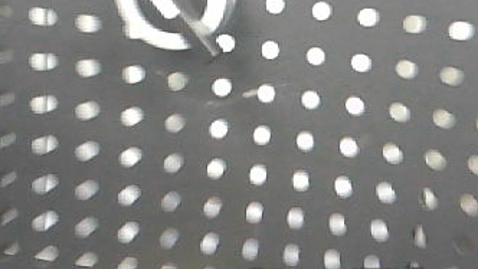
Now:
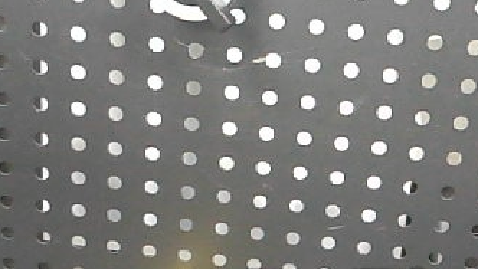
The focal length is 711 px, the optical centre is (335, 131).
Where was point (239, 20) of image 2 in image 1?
[227, 48]
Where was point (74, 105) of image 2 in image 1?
[38, 141]
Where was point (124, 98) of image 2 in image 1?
[95, 134]
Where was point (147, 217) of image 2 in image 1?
[124, 264]
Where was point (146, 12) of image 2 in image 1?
[120, 37]
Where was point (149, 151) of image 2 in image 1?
[124, 193]
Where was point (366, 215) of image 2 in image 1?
[369, 265]
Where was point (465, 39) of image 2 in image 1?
out of view
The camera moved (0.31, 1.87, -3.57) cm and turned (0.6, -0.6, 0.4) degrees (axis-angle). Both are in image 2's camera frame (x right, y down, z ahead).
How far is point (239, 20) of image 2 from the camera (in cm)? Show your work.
In image 1: (227, 48)
Lens distortion: small
Corrected for the turn = (227, 48) rotated by (-0.6, 0.6, -0.4) degrees = (234, 56)
Shift in y = 56 - 20 = 36 px
Pixels from centre = 56 - 131 = -75 px
Depth = (focal length × move down - pixels from centre × move ahead) / shift = (711 × 1.87 - (-75) × (-3.57)) / 36 = (1329.57 - 267.75) / 36 = 1061.82 / 36 = 29.5 cm
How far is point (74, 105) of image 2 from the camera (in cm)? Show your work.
In image 1: (38, 141)
Lens distortion: small
Corrected for the turn = (38, 141) rotated by (-0.6, 0.6, -0.4) degrees = (47, 150)
Shift in y = 150 - 105 = 45 px
Pixels from centre = 150 - 131 = 19 px
Depth = (focal length × move down - pixels from centre × move ahead) / shift = (711 × 1.87 - 19 × (-3.57)) / 45 = (1329.57 - (-67.83)) / 45 = 1397.4 / 45 = 31.1 cm
